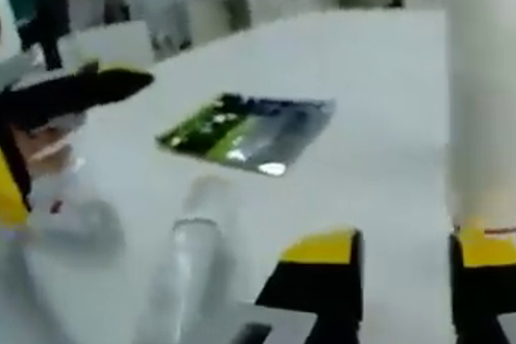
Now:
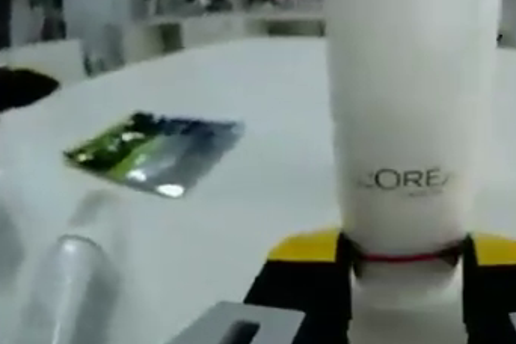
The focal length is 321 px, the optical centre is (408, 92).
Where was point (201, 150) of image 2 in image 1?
[295, 129]
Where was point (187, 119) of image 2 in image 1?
[276, 100]
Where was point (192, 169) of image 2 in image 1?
[289, 148]
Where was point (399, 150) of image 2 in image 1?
[505, 148]
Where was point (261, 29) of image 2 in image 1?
[332, 0]
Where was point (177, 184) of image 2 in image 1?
[278, 163]
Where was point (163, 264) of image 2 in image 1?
[274, 237]
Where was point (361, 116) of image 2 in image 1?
[478, 123]
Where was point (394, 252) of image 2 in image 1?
[490, 224]
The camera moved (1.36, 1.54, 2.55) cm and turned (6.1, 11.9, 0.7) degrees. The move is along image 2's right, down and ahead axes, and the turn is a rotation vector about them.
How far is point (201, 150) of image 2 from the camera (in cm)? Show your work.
Same point in image 1: (295, 129)
Lens distortion: too large to triangulate
Estimated depth ≈ 21.8 cm
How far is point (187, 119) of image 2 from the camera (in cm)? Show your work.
Same point in image 1: (276, 100)
Lens distortion: too large to triangulate
Estimated depth ≈ 27.1 cm
